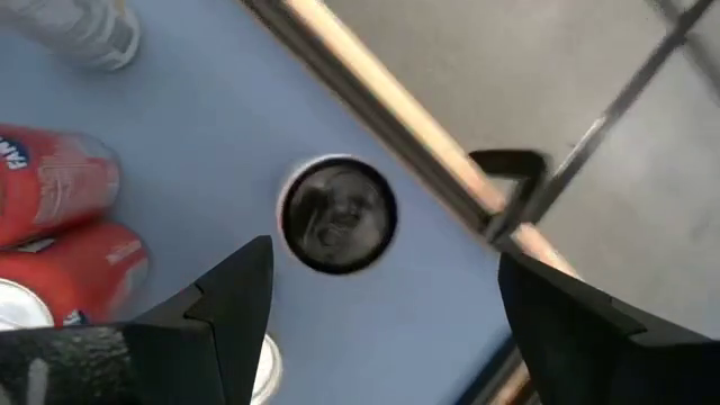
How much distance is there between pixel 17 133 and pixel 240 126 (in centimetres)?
13.3

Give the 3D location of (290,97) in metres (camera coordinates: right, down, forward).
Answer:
(-0.061, -0.086, 0.292)

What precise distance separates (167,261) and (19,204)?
125 mm

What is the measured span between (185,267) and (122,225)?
0.05m

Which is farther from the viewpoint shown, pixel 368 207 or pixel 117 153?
pixel 117 153

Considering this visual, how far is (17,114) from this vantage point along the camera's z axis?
0.25 meters

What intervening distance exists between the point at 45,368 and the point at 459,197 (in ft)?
1.03

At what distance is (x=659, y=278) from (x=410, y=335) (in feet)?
4.48

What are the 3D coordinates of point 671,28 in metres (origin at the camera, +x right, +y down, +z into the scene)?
(1.027, -0.589, 1.207)

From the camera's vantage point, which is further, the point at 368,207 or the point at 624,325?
the point at 368,207

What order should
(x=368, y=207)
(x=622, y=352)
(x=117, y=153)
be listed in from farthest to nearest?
(x=117, y=153) > (x=368, y=207) > (x=622, y=352)

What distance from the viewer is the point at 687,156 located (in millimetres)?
1255

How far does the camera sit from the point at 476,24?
3.507ft

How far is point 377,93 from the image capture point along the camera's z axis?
289 mm

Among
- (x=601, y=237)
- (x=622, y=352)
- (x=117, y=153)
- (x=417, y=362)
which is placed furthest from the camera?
(x=601, y=237)

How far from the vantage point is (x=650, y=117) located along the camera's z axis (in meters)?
1.21

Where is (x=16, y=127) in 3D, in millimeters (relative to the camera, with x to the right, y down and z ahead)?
(-179, -39, 183)

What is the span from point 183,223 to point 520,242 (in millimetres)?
282

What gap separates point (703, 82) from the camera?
124.8 centimetres

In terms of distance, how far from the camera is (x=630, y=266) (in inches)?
48.41

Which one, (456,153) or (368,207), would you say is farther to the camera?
(456,153)

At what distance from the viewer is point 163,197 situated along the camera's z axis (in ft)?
0.91

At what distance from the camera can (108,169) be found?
25.1 centimetres
